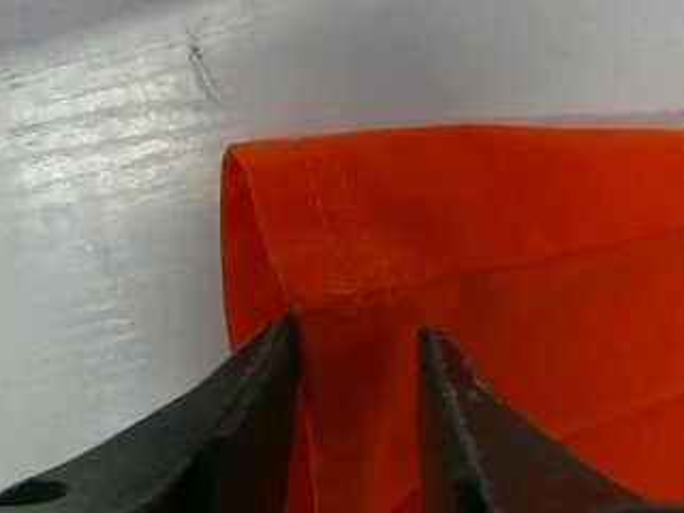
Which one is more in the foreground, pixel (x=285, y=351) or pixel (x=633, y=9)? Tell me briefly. Looks like pixel (x=285, y=351).
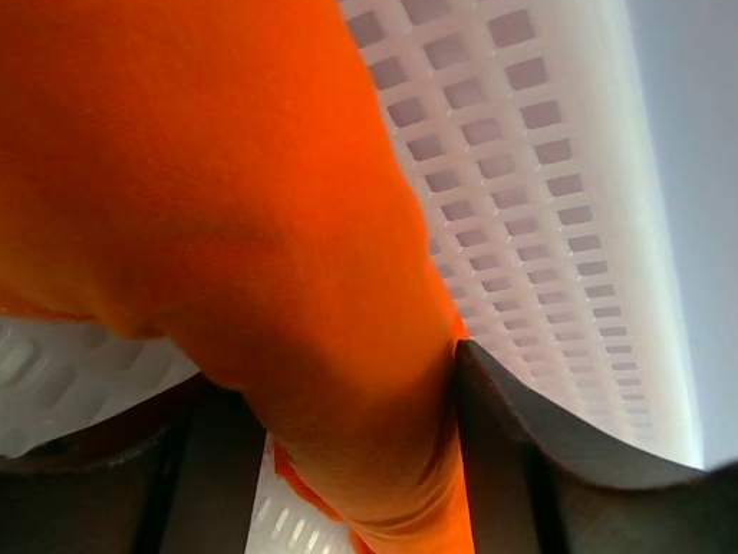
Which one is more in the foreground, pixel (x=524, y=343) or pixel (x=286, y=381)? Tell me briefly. Looks like pixel (x=286, y=381).
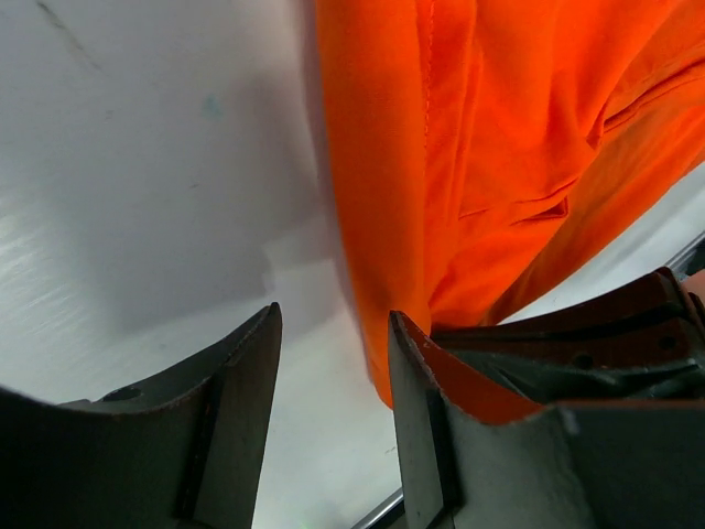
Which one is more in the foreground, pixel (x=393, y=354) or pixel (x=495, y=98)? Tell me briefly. Looks like pixel (x=393, y=354).
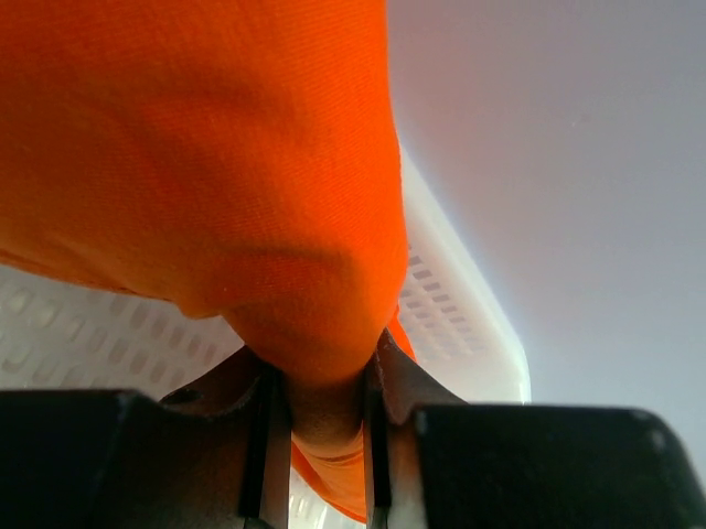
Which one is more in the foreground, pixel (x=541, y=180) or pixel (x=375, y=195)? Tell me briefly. Looks like pixel (x=375, y=195).
